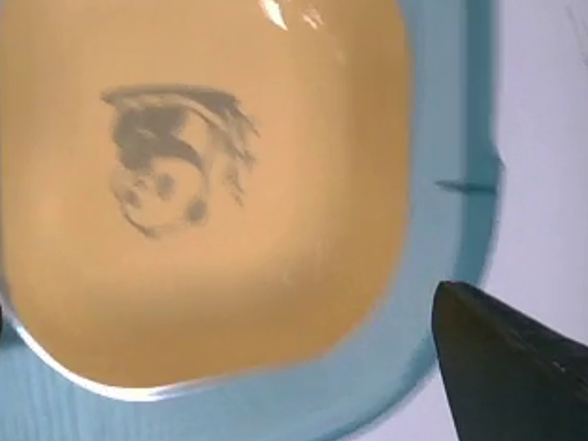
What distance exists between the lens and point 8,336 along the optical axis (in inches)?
10.19

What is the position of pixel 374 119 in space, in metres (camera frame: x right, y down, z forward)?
(0.028, -0.036, 0.262)

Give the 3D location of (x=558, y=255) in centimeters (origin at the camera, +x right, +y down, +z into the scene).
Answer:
(15.2, 2.0, 43.7)

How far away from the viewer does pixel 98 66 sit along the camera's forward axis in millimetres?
222

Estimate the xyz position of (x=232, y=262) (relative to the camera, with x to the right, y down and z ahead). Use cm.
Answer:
(-2.2, 1.5, 25.6)

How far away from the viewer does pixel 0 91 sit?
0.195m

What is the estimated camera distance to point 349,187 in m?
0.266

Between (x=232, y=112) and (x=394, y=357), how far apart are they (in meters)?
0.175

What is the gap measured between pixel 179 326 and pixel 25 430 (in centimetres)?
8.2

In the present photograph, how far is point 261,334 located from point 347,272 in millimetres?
39

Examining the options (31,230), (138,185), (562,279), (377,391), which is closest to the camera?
(31,230)

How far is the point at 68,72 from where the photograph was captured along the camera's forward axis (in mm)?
216

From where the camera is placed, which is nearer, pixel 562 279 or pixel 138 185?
pixel 138 185

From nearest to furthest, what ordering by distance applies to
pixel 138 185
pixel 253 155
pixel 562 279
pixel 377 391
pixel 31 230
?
pixel 31 230, pixel 138 185, pixel 253 155, pixel 377 391, pixel 562 279

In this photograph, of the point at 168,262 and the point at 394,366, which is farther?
the point at 394,366

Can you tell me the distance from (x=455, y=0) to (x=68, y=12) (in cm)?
21.4

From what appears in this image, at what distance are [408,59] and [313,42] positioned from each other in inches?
1.29

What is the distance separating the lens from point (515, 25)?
388mm

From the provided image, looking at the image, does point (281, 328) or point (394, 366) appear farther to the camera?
point (394, 366)

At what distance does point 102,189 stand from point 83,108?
0.026 meters

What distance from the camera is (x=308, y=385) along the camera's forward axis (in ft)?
1.124

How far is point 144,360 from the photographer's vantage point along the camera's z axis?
0.726 ft

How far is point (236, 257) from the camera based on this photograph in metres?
0.257
